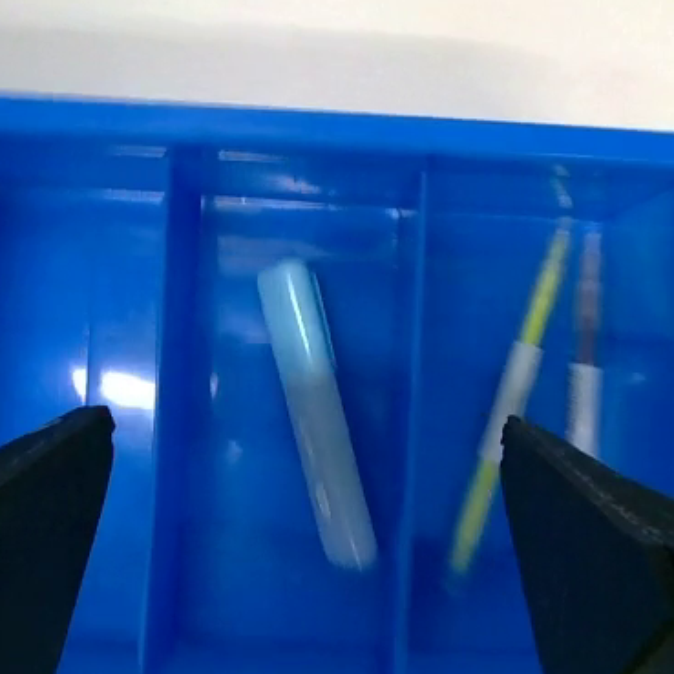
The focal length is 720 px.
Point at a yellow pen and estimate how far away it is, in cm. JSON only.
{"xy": [523, 360], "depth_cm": 28.3}
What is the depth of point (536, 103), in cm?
29.5
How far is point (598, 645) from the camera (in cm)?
9.5
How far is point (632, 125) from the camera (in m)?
0.296
